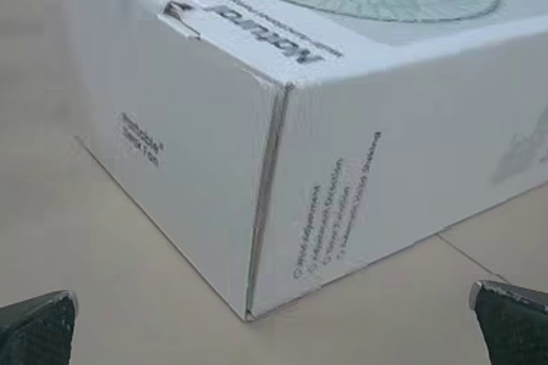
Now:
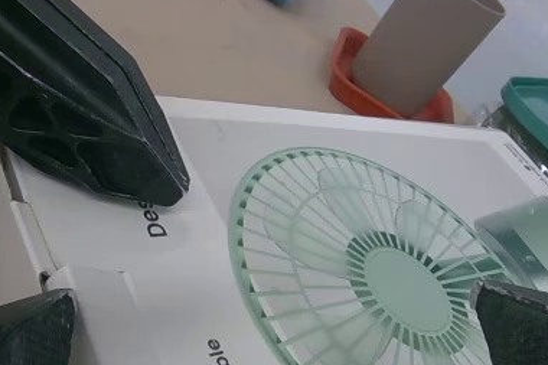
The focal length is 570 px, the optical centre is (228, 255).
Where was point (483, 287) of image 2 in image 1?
on the gripper
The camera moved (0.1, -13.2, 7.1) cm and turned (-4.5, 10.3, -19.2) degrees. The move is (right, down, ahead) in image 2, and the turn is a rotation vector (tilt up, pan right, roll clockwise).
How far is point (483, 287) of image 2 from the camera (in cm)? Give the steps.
In image 1: it moves with the camera, so can't triangulate
Depth ≈ 10.2 cm
